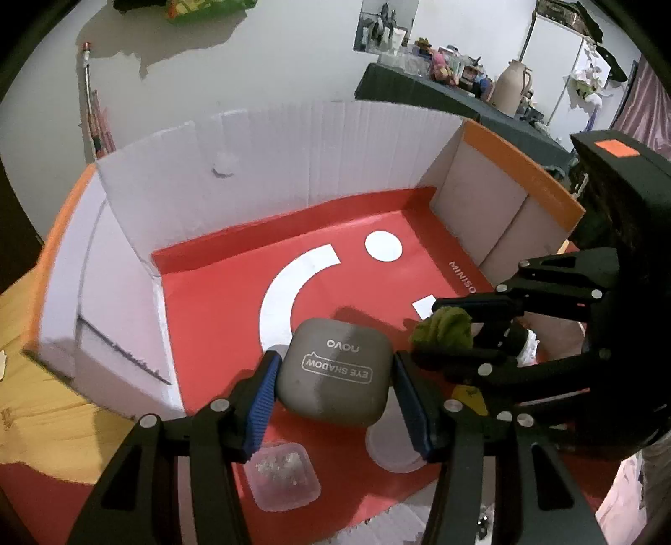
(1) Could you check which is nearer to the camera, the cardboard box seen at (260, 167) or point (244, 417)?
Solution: Point (244, 417).
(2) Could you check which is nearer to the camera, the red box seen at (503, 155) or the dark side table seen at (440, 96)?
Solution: The red box.
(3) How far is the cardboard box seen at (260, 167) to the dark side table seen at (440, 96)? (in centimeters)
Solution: 86.4 centimeters.
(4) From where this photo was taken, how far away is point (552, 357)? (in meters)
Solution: 0.158 meters.
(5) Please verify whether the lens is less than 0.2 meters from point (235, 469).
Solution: Yes.
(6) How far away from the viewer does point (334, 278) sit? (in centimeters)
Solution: 19.1 centimeters.
